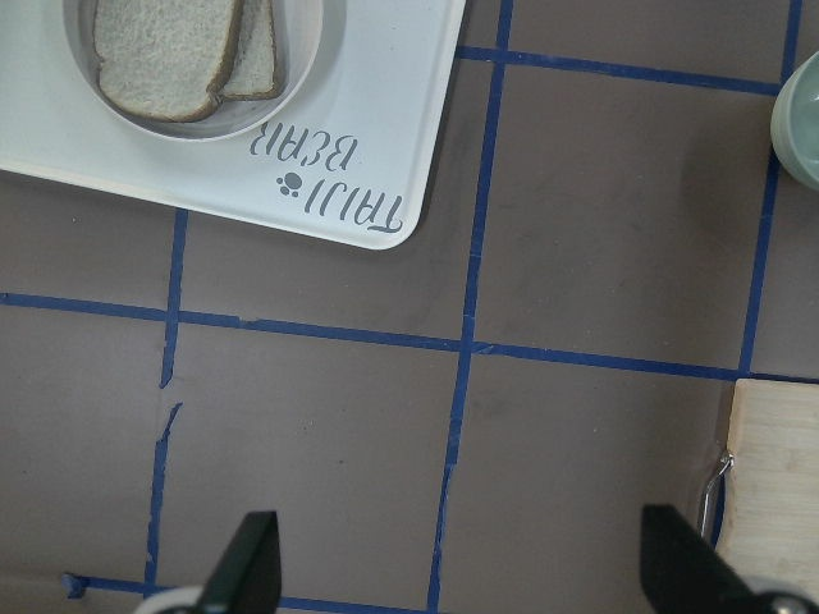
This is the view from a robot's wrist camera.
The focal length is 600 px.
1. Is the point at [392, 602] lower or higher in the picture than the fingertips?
lower
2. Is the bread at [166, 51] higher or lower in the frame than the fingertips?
higher
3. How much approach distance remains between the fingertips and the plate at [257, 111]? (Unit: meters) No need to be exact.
0.34 meters
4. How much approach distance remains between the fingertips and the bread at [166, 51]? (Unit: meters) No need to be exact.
0.31 meters
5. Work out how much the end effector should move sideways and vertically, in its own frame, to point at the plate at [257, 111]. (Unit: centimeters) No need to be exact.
14 centimeters to the left and 18 centimeters up
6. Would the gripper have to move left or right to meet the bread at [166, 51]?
left
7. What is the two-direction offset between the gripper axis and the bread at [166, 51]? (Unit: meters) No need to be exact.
0.20 meters to the left and 0.22 meters up
